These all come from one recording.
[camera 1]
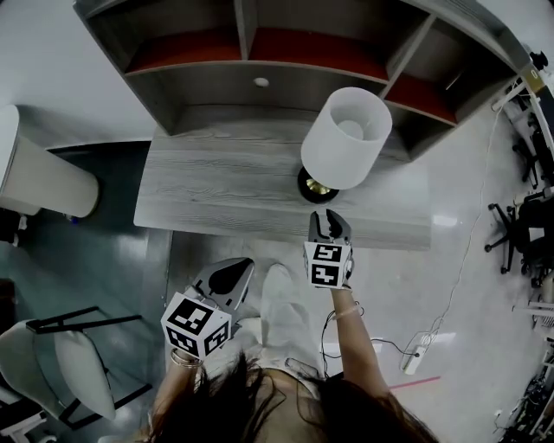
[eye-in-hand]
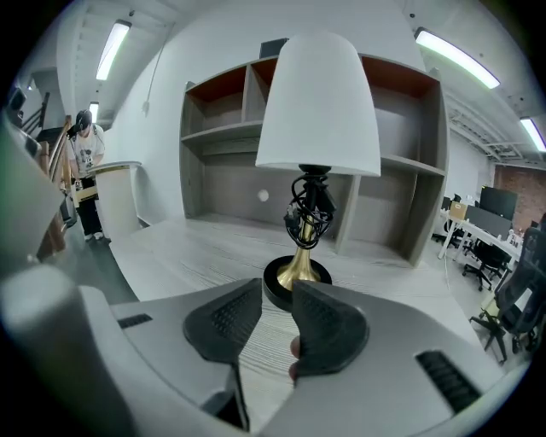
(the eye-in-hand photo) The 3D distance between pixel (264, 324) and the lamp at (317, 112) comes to 0.259m.
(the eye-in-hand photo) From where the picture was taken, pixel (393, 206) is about 0.345m away.
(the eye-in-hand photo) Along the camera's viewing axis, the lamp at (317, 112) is 0.085m out.
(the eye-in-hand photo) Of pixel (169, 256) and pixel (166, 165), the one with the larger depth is pixel (166, 165).
